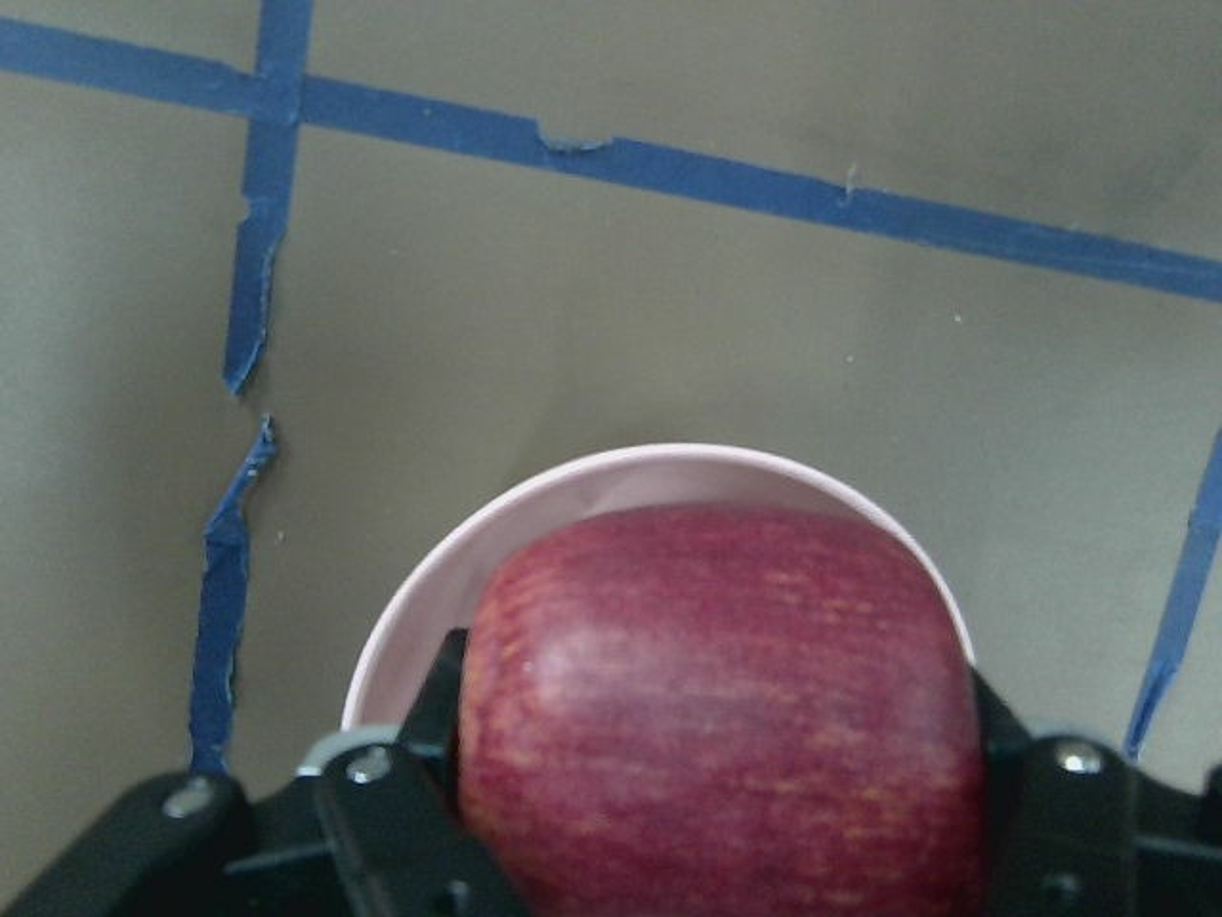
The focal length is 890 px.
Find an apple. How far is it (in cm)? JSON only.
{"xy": [718, 702], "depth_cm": 11.1}
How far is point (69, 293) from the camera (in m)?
0.187
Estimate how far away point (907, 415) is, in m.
0.218
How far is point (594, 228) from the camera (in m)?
0.199
